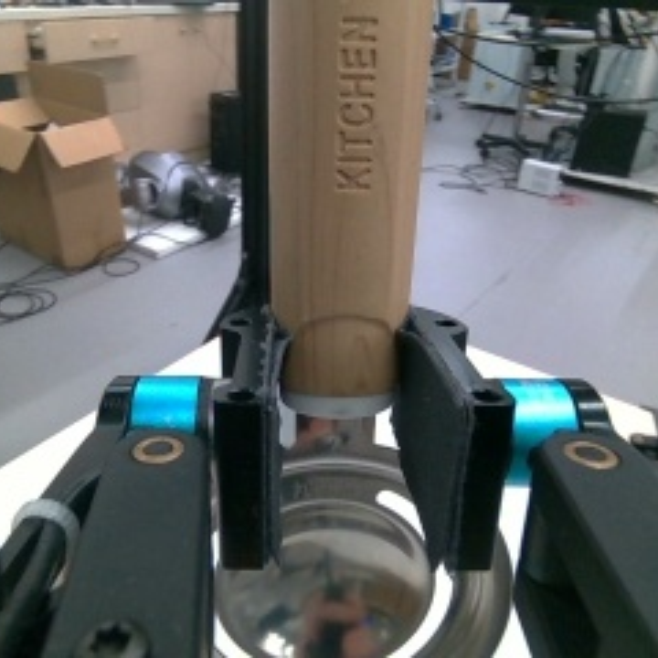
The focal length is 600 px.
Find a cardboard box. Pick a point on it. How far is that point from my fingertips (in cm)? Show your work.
Where the fingertips would meet: pixel (330, 368), depth ≈ 11.4 cm
Cardboard box: pixel (42, 141), depth ≈ 199.3 cm
Forward = object depth − fingertip depth = 199.3 − 11.4 = 187.9 cm
Right of the fingertips ≈ -80.8 cm
Down from the fingertips ≈ -64.0 cm
Distance = √(forward² + right² + down²) = √(187.9² + (-80.8)² + (-64.0)²) = 214.3 cm
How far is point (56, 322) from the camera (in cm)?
194.0
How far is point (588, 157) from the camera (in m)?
3.431
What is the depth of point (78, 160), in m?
2.047
